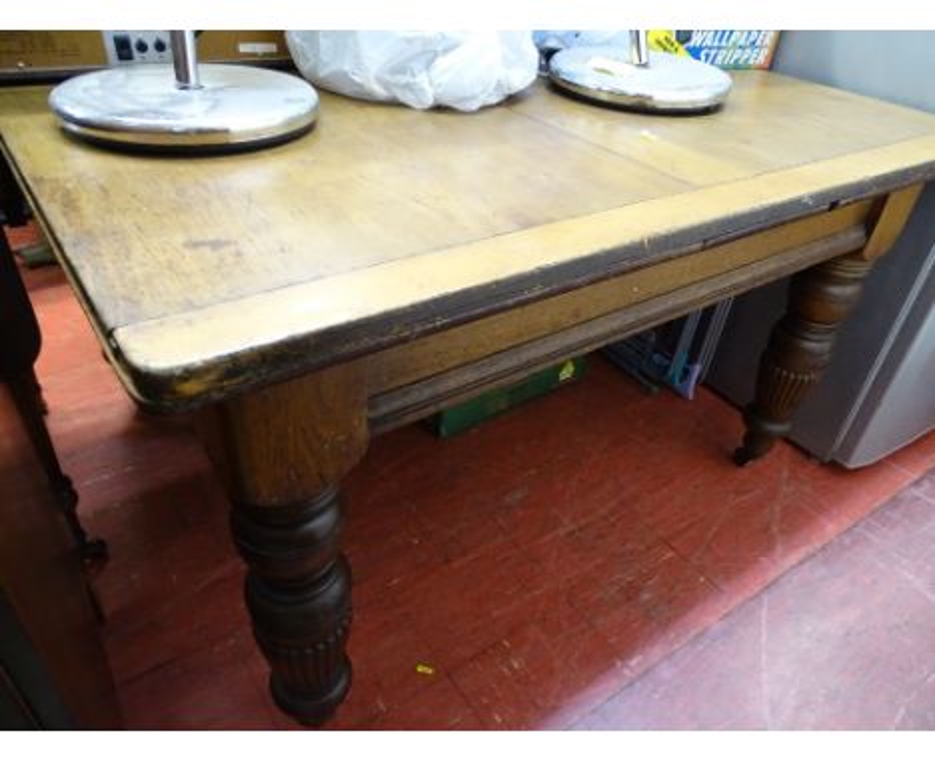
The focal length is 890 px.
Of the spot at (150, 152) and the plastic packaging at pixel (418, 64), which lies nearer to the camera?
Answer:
the spot at (150, 152)
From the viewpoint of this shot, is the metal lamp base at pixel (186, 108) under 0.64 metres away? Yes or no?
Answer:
no
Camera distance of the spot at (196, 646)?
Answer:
1.84 metres
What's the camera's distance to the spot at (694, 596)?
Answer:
2.03 metres
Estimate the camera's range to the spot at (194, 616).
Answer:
1.90 metres
